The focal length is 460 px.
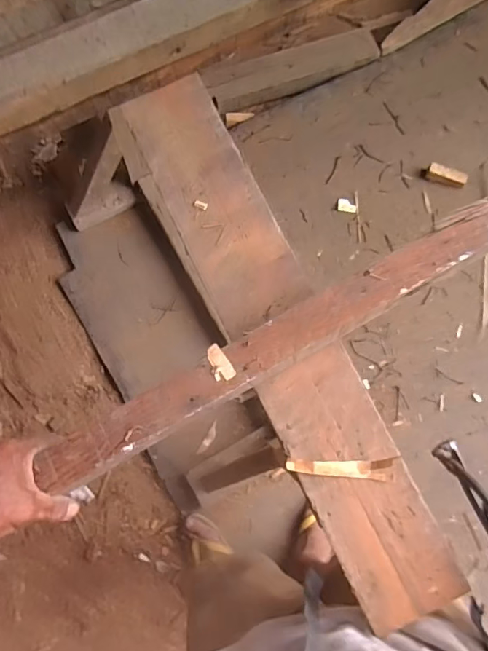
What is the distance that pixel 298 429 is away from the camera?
19.99 inches

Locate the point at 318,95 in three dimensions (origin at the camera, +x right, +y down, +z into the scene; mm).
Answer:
(225, -696, 1401)

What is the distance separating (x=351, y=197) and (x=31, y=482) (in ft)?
3.67

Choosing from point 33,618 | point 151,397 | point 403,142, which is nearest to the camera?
point 151,397

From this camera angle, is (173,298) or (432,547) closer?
(432,547)

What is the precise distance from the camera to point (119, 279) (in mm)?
1272

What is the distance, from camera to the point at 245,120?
136.4cm

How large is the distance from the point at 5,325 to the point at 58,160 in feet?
1.64

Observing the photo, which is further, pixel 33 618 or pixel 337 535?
pixel 33 618

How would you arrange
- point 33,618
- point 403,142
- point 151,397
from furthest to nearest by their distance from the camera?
point 403,142 → point 33,618 → point 151,397

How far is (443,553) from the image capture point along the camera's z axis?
1.554ft

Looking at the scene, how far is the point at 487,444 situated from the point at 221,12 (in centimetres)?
116.7

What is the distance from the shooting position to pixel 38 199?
53.31 inches

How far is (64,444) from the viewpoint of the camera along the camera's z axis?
454 mm

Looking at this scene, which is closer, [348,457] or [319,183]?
[348,457]

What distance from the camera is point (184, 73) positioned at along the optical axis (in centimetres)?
57.2

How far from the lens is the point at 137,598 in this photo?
46.51 inches

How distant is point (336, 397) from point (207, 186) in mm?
289

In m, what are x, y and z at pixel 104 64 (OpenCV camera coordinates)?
(-0.150, -0.282, 0.501)

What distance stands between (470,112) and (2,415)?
5.181ft

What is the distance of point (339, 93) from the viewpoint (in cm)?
137.8

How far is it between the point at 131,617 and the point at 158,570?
5.09 inches

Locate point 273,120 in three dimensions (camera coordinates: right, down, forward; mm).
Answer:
(87, -607, 1374)
